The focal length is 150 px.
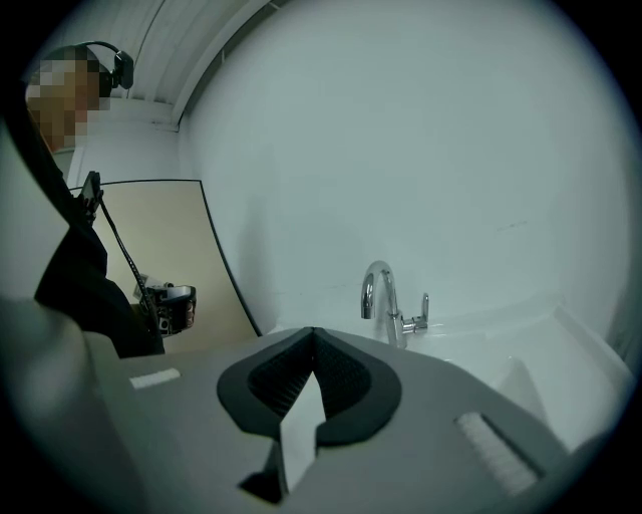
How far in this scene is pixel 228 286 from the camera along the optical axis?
2.575 feet

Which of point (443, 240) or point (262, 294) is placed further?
point (262, 294)

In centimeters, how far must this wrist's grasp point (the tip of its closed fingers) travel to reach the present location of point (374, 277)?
16.9

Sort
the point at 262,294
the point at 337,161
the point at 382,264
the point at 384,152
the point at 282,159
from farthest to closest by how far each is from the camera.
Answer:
1. the point at 262,294
2. the point at 282,159
3. the point at 337,161
4. the point at 384,152
5. the point at 382,264

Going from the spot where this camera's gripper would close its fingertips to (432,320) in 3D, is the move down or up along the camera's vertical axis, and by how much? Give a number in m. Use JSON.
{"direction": "down", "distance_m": 0.128}

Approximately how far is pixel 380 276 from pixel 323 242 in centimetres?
19.8

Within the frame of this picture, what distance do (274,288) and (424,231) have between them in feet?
1.929

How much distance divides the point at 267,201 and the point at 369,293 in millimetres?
512

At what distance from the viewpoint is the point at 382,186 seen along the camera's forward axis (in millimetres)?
349

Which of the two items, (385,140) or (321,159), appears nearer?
(385,140)

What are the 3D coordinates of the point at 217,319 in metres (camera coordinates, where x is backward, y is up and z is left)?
(-0.668, -0.338, 0.520)

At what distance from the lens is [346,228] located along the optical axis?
1.387ft

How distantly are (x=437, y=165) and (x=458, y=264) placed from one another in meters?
0.241

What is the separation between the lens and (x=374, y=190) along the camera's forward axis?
361mm

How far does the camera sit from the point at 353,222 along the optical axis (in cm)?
40.8

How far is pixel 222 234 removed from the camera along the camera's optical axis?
0.801 metres

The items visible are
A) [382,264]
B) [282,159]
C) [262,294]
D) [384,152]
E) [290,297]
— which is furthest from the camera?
[262,294]

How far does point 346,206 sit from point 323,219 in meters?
0.082

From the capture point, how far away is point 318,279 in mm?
509

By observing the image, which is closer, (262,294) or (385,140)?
(385,140)

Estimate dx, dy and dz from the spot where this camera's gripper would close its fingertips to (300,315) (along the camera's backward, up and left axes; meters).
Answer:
(-0.484, -0.197, 0.063)

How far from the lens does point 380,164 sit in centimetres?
33.8

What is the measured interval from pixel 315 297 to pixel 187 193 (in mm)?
1019

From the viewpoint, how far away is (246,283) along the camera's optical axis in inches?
29.89

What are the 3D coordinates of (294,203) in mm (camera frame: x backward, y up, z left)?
(-498, 174, 79)

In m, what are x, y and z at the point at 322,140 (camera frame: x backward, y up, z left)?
(-0.399, 0.348, -0.015)

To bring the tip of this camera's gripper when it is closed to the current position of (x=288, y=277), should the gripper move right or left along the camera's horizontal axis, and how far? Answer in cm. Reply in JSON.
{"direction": "left", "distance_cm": 10.8}
